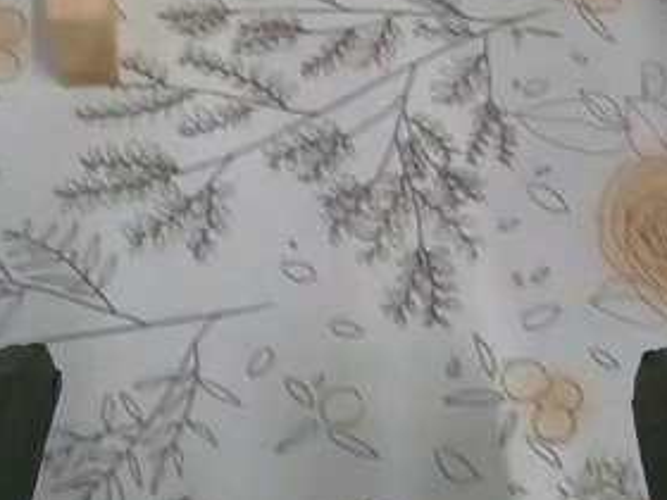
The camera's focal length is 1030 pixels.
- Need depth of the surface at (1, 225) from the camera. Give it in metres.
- It's 0.205 metres away.
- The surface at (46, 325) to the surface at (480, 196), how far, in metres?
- My estimate is 0.092 metres.
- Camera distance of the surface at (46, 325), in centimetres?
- The surface at (46, 325) sits about 19.7 centimetres away.
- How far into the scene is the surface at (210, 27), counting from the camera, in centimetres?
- 23.0 centimetres, roughly.
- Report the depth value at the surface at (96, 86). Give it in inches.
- Looks like 8.7 inches.
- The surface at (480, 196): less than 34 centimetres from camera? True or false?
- true
